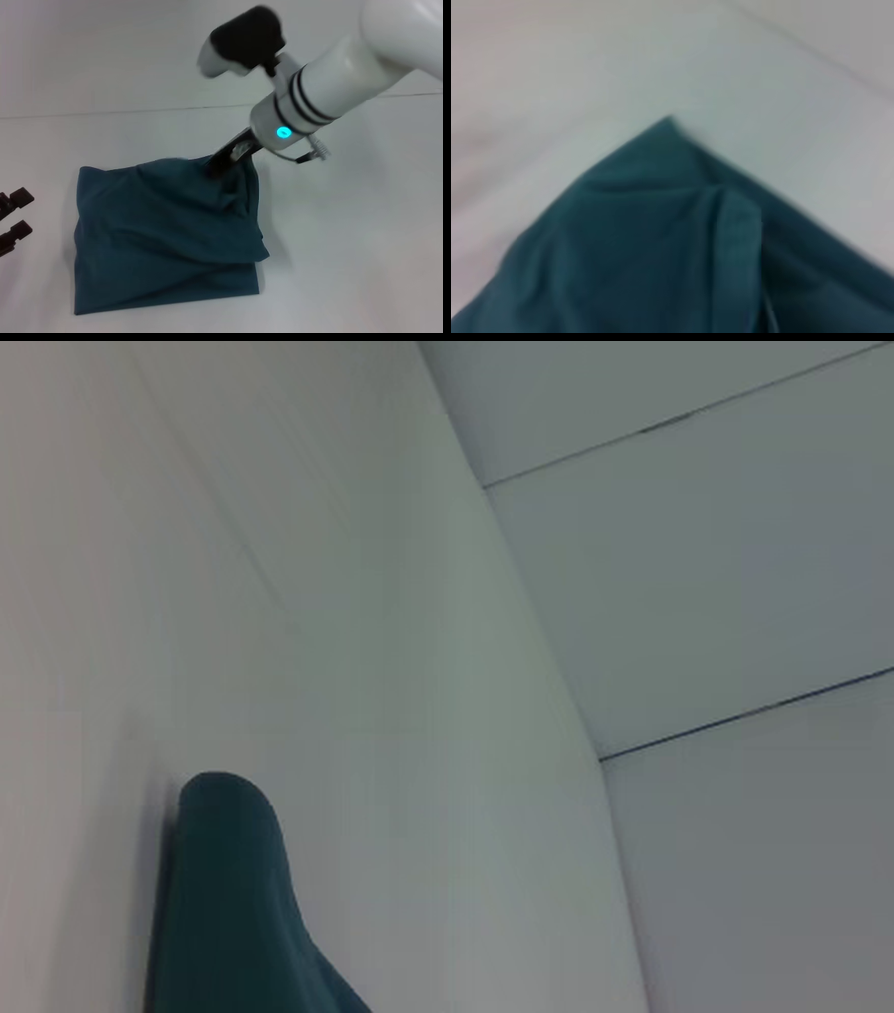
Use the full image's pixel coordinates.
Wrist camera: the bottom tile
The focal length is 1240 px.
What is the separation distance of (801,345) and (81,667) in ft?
2.817

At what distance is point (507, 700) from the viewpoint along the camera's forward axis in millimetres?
927

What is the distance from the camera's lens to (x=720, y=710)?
1.303m

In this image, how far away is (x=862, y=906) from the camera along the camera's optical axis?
1.127 meters

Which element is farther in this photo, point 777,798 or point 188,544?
point 777,798

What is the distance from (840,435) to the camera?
109.1cm

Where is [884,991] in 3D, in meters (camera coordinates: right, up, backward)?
(0.374, -0.269, -1.069)

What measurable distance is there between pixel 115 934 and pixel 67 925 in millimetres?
20

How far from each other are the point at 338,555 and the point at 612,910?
24.13 inches

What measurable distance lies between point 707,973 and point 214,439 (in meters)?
0.828

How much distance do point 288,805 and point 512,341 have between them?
0.696 m

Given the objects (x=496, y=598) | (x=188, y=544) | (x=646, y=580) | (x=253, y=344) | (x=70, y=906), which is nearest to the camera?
(x=70, y=906)

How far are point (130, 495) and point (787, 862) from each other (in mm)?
933

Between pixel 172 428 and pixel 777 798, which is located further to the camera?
pixel 777 798

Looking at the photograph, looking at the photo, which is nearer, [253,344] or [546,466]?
[253,344]

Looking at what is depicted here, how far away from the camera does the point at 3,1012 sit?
0.825ft

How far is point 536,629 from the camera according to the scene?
1204mm

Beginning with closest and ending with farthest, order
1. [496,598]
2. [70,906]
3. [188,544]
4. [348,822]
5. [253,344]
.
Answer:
[70,906] < [188,544] < [348,822] < [253,344] < [496,598]

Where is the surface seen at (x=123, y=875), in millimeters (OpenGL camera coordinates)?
(-80, -49, -312)

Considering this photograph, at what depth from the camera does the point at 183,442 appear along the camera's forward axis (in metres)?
0.443

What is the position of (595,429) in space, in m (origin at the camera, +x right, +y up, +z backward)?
(0.131, 0.219, -1.088)

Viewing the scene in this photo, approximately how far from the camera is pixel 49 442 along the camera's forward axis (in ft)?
1.130

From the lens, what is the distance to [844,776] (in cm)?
121.8
